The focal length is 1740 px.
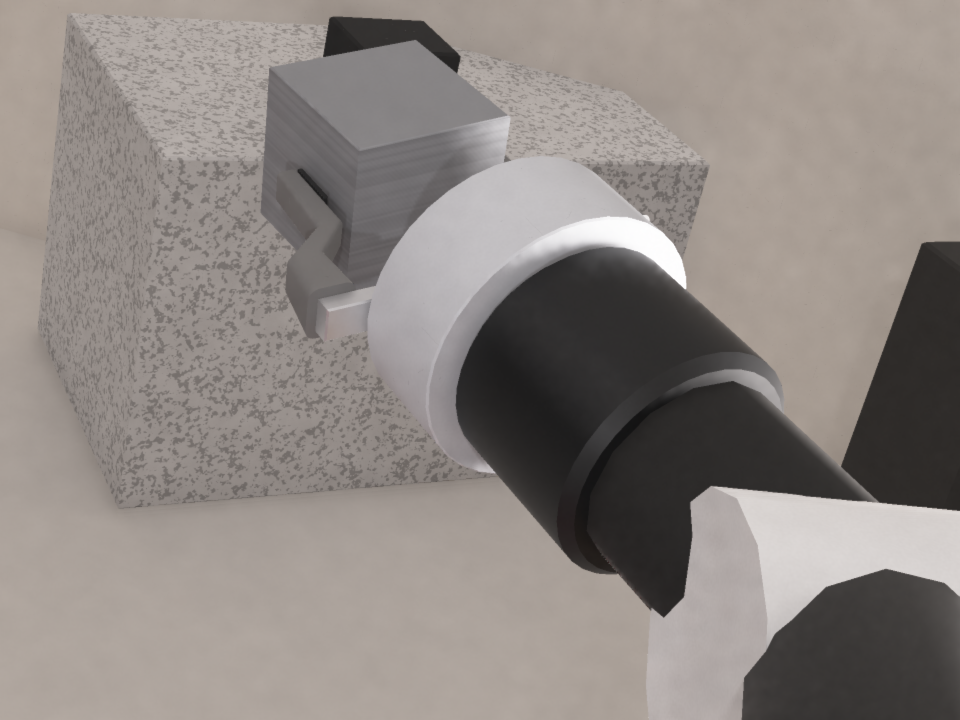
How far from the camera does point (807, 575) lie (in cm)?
34.6

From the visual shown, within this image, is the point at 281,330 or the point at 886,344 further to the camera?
the point at 281,330

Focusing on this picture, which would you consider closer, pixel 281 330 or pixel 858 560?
pixel 858 560

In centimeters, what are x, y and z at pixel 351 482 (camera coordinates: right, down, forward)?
(-19.6, 18.7, 265.4)

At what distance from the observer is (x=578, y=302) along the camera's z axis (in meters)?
0.42

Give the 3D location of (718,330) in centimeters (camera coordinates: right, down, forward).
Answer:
(5.8, -0.7, 42.1)

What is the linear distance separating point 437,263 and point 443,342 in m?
0.02

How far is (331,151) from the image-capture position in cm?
49.3

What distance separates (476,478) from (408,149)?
228.9cm

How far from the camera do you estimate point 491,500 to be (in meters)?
2.72

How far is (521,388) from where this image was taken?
1.378 feet

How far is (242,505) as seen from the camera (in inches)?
101.14

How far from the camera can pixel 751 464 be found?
0.39m

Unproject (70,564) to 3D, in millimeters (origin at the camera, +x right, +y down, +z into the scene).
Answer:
(-558, 279, 2365)

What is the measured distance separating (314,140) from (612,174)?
81.95 inches

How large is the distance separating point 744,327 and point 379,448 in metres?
0.71

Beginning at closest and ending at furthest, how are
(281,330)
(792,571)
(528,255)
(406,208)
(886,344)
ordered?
(792,571), (528,255), (406,208), (886,344), (281,330)

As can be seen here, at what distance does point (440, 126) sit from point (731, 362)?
0.424 ft

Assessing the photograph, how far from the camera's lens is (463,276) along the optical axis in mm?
433

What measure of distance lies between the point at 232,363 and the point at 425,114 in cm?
197.5

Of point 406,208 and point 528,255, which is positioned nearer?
point 528,255

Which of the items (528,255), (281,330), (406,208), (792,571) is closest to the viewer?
(792,571)

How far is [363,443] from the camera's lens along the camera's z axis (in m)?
2.62
